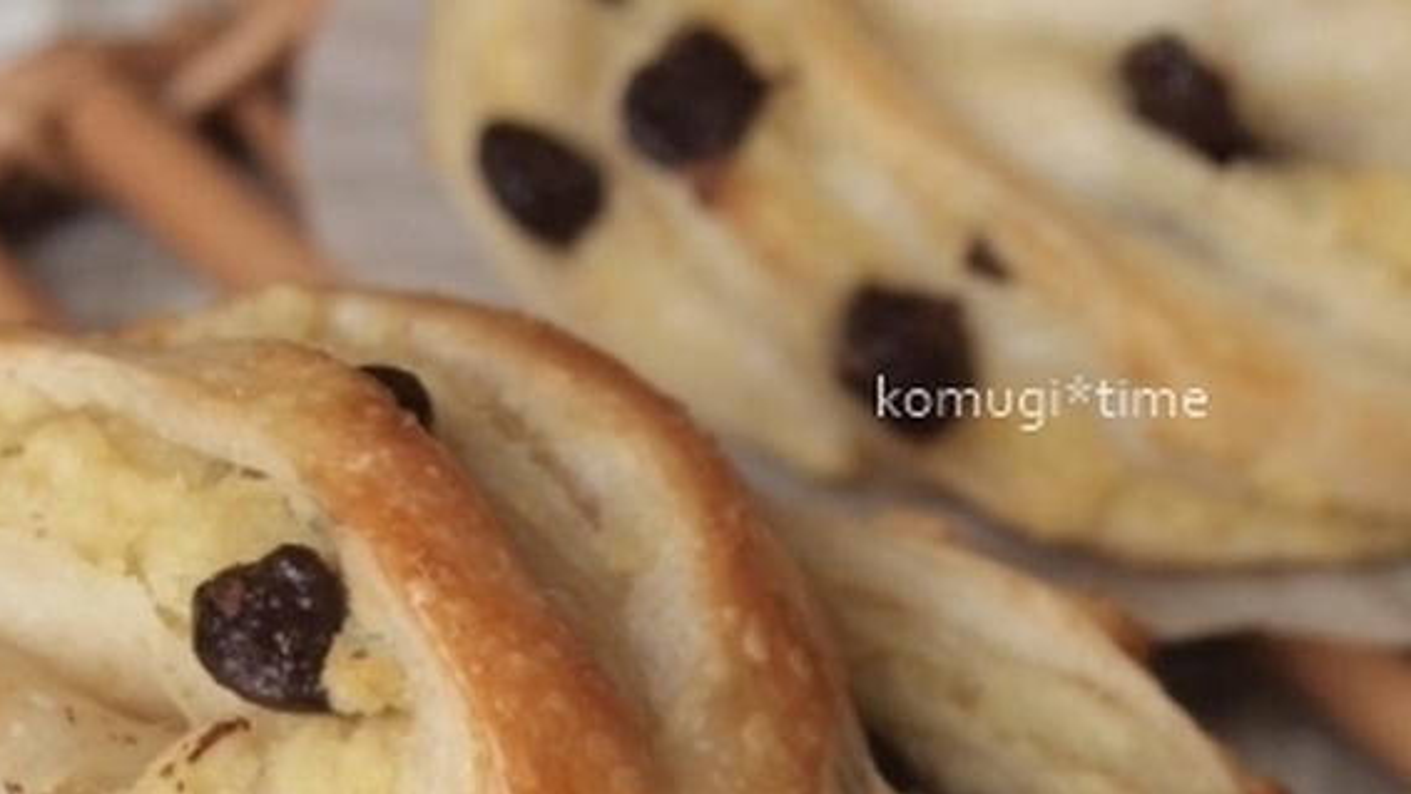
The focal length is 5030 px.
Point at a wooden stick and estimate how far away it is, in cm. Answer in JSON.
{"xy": [182, 187], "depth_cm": 40.1}
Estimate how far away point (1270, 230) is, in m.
0.367
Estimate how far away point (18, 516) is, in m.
0.290
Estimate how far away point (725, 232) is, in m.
0.381
